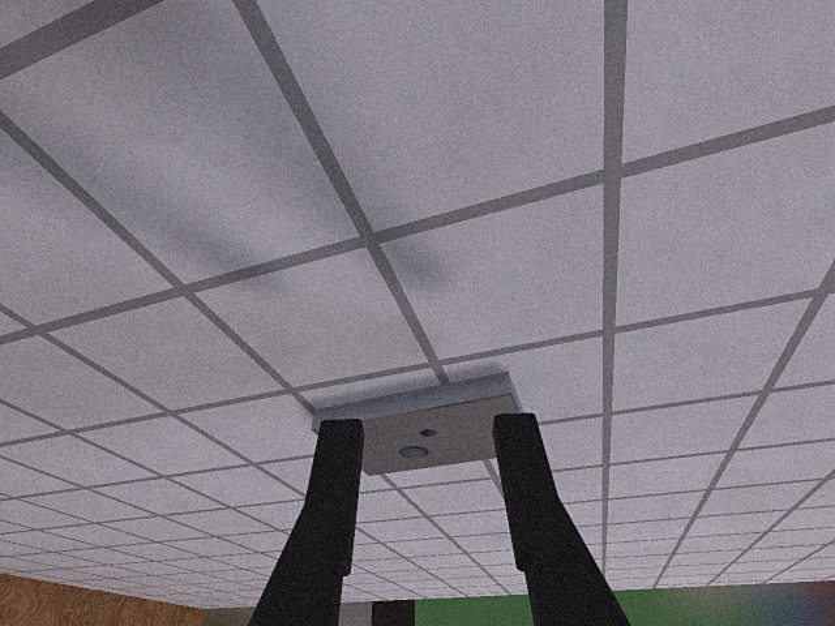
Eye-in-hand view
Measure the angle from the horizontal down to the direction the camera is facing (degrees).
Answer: 42 deg
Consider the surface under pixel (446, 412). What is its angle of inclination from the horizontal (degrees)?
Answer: 2 deg
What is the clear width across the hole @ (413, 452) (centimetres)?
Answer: 1.2 cm
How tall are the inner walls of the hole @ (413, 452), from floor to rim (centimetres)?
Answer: 0.4 cm
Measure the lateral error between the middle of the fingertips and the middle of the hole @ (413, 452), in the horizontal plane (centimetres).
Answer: 7.0 cm
